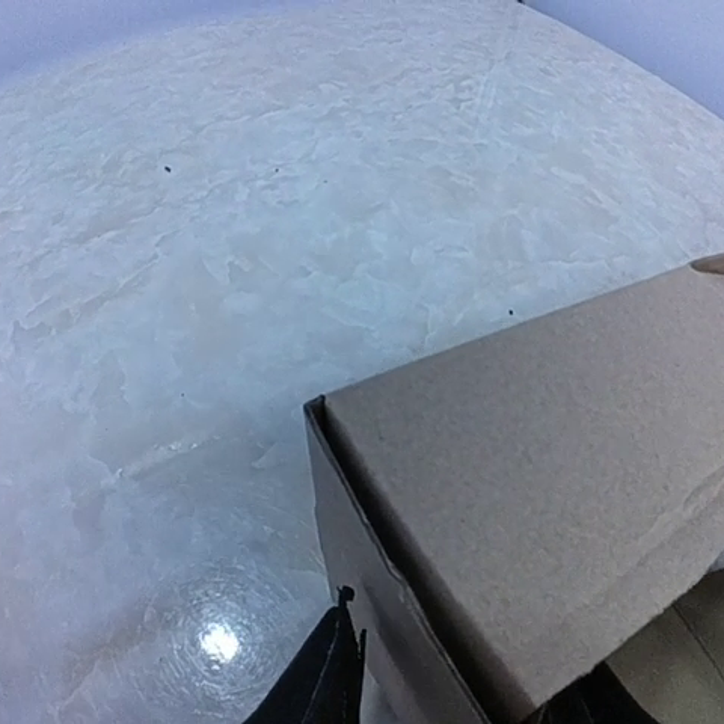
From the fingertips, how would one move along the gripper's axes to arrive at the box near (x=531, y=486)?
1.3 cm right / 3.6 cm up / 0.0 cm back.
